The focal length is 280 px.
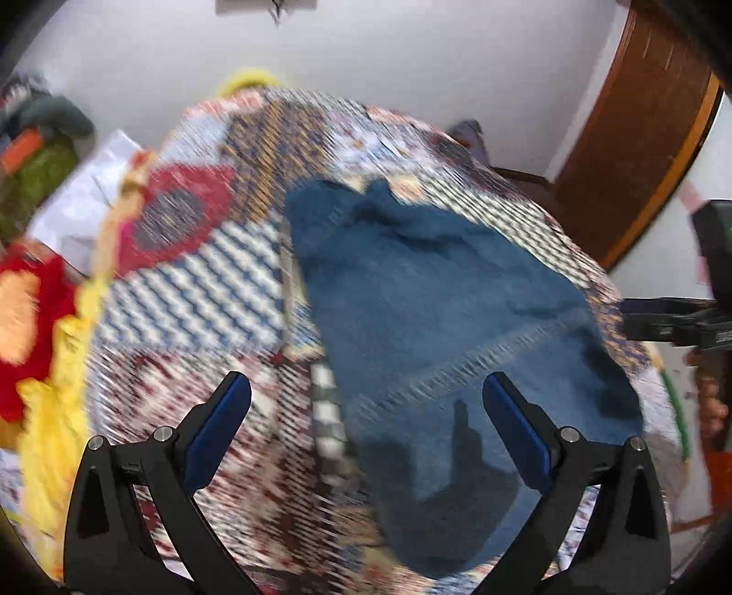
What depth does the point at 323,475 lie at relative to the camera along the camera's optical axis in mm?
182

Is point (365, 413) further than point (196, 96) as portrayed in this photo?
No

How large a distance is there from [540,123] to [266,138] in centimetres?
193.0

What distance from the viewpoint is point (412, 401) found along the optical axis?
0.147 metres

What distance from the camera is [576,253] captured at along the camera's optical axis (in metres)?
0.396

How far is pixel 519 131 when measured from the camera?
1447 millimetres

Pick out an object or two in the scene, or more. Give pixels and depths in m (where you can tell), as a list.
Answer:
- patchwork bedspread (192, 293): 0.240 m
- wooden door (641, 128)

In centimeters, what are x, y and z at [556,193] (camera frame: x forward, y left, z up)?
(176.8, -150.4, 81.2)

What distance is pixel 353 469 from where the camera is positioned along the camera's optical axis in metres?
0.184

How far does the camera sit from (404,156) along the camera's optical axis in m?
0.481

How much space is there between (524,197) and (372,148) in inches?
12.25

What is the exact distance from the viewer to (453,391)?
146 mm

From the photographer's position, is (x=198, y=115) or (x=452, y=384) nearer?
(x=452, y=384)

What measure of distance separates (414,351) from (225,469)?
0.616 ft

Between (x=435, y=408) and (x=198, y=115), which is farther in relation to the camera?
(x=198, y=115)

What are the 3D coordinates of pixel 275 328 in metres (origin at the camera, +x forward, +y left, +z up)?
(0.250, 0.085, -0.031)

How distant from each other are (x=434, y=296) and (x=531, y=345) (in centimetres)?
7.9

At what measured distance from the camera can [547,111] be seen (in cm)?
131.1
